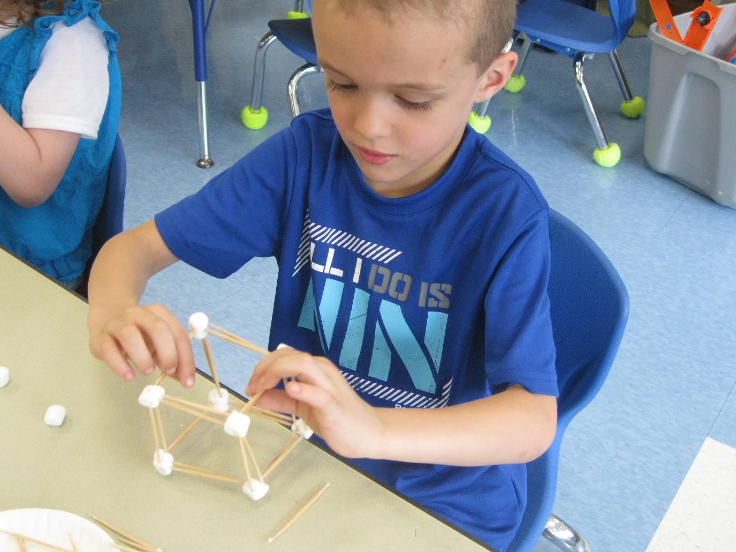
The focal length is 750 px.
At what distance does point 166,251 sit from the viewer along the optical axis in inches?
35.4

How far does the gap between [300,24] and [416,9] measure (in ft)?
5.66

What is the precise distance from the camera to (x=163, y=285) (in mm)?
1895

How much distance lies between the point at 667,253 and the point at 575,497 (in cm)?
97

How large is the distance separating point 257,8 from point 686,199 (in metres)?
2.15

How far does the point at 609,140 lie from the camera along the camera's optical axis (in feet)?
9.02

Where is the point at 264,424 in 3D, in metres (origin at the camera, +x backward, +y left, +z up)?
(-0.68, 0.09, -0.13)

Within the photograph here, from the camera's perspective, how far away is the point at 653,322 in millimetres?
1910

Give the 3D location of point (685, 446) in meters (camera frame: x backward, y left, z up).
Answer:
(-1.59, -0.67, -0.36)

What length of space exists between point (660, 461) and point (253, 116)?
1705 mm

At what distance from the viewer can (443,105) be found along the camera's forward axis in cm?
71

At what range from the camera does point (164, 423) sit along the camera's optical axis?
0.68 meters

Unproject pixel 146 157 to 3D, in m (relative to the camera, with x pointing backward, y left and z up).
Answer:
(-2.40, 0.70, 0.38)

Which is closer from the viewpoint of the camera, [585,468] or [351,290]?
[351,290]

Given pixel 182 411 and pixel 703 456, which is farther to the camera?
pixel 703 456

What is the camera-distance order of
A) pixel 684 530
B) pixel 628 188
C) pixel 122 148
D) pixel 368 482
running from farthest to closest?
1. pixel 628 188
2. pixel 684 530
3. pixel 122 148
4. pixel 368 482

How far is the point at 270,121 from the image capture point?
267 centimetres

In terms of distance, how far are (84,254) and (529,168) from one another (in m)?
1.70

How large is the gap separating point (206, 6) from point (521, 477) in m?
3.19

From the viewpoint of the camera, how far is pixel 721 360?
1.82m

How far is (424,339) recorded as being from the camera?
0.86 m

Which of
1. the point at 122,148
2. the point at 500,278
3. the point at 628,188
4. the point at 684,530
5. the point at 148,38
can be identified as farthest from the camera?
the point at 148,38

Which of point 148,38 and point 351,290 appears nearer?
point 351,290
